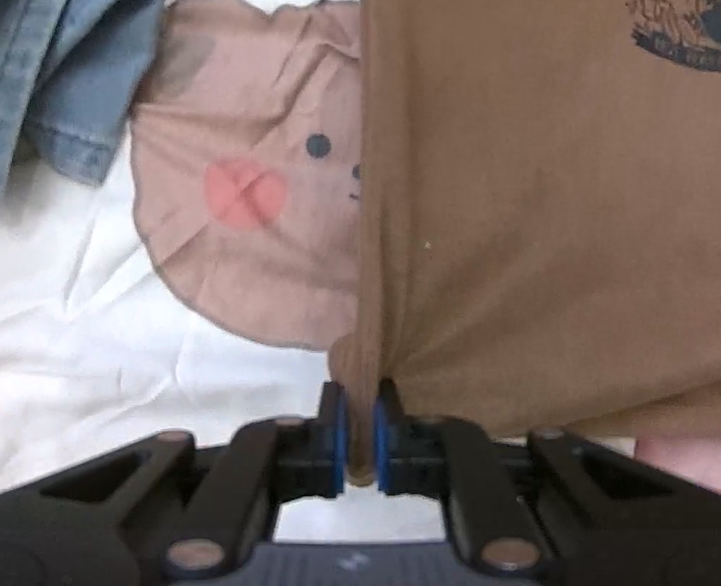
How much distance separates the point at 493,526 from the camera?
0.064 metres

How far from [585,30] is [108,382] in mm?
265

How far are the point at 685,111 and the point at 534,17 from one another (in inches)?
3.65

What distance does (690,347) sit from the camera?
0.207 m

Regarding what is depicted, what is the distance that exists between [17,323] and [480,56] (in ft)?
0.744

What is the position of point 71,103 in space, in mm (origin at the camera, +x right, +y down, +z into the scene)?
(-122, -78, 190)

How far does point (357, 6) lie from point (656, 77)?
152 mm

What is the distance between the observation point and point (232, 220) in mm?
214

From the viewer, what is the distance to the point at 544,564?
57 millimetres

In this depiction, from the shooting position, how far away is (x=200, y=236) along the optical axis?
0.692 ft

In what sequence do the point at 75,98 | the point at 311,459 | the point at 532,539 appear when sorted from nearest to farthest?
the point at 532,539, the point at 311,459, the point at 75,98

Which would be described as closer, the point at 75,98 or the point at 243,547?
the point at 243,547

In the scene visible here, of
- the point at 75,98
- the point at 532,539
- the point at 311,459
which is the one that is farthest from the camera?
the point at 75,98

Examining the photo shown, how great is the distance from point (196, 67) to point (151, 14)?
0.033 meters

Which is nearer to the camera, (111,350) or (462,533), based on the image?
(462,533)

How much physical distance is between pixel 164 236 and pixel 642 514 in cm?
19.6

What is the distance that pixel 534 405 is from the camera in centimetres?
19.6

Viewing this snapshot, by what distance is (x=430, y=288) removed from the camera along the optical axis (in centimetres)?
19.3

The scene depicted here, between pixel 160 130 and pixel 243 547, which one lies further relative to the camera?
pixel 160 130

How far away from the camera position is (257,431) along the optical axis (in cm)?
9.5

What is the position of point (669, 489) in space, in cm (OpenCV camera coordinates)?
(4.8, 3.1, 6.9)

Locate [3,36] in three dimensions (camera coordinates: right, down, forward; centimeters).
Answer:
(-14.0, -9.8, 15.6)

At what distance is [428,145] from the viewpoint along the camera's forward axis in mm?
199
